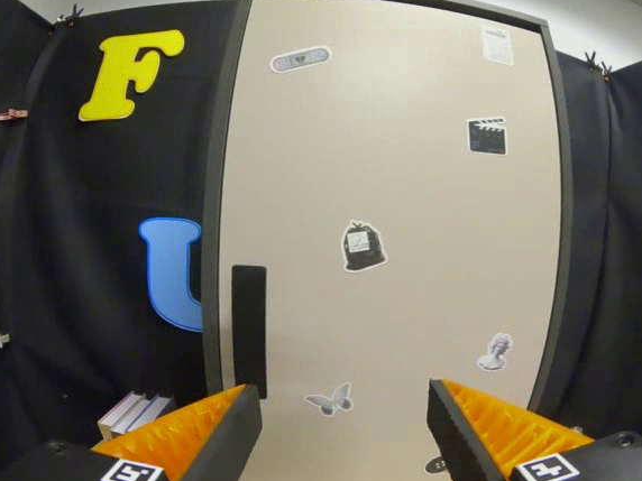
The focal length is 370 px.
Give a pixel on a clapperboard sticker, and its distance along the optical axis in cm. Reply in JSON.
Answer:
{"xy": [486, 137], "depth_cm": 32.7}

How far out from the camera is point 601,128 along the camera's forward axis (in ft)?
2.776

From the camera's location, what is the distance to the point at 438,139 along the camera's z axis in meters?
0.327

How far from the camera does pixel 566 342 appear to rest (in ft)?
2.895

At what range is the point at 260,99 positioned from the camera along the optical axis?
0.327 m

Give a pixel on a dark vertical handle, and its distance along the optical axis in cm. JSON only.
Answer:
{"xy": [249, 331], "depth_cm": 33.9}

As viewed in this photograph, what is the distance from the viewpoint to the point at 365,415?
0.348 metres

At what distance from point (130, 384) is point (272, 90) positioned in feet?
2.860

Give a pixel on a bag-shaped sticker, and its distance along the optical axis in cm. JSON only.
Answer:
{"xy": [361, 246], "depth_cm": 33.3}

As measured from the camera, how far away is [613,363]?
2.487 ft

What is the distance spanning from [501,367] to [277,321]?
0.801 feet

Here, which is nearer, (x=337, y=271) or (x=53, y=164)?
(x=337, y=271)

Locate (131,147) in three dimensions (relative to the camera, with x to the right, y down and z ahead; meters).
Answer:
(-0.473, -0.260, 0.802)

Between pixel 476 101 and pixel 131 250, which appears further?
pixel 131 250

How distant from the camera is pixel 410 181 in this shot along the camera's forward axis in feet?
1.080

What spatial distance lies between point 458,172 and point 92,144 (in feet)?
2.884

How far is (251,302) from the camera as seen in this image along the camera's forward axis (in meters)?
0.337

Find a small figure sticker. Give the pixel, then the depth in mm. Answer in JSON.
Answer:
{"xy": [494, 352], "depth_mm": 341}

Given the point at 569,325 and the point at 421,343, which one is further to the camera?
the point at 569,325

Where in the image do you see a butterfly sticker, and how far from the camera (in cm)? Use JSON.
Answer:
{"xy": [331, 403], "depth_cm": 34.6}

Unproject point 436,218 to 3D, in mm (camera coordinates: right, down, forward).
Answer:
(107, -24, 331)

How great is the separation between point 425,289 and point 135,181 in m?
0.756
